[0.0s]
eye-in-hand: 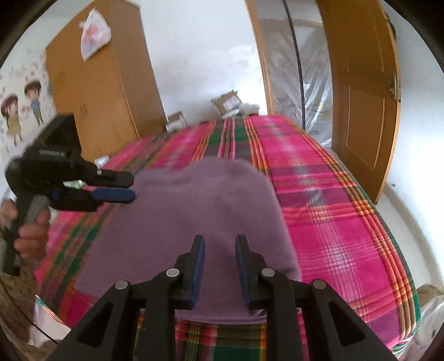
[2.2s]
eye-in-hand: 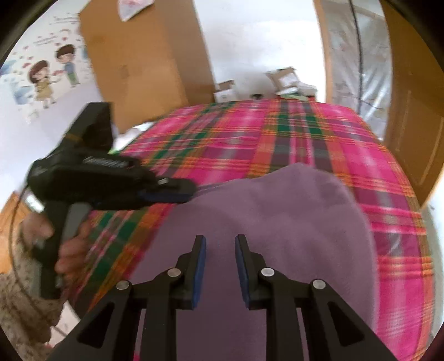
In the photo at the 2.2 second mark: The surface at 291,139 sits 312 mm from the camera.
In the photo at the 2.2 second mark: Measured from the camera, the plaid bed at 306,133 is 320 mm away.
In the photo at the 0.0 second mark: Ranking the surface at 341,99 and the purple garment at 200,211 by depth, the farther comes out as the surface at 341,99.
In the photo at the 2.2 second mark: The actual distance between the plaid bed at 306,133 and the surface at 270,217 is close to 266 mm.
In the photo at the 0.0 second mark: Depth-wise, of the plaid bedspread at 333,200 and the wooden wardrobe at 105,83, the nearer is the plaid bedspread.
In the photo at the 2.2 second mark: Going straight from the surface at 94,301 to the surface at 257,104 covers 648 mm.
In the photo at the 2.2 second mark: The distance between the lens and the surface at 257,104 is 509 mm.
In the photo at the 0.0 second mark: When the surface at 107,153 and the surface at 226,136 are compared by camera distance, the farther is the surface at 107,153.
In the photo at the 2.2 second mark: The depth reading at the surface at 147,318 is 45 mm.
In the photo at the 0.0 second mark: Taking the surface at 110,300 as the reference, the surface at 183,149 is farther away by 409 mm.
